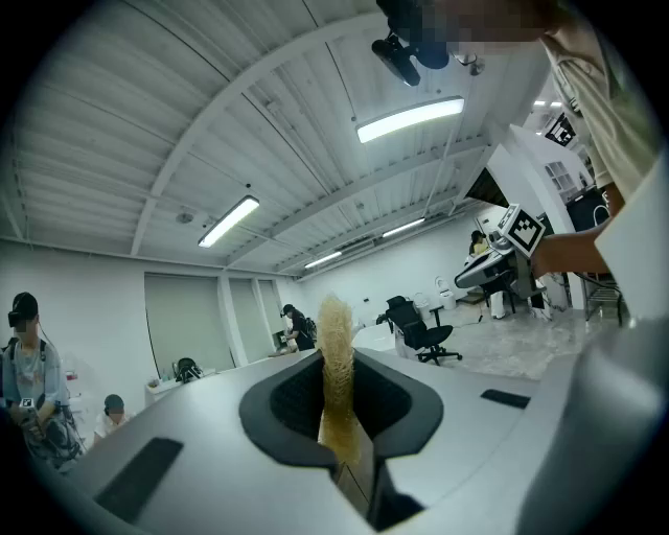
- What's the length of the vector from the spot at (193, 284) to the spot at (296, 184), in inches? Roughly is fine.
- Around 110 inches, point to point.
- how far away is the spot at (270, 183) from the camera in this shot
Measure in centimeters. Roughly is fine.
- I'd estimate 175 centimeters.
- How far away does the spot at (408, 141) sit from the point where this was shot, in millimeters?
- The depth is 1608 millimeters.
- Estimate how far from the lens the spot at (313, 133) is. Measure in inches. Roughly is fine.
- 50 inches or so.
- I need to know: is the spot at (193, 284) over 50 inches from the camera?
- Yes
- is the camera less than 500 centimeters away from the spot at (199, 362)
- Yes
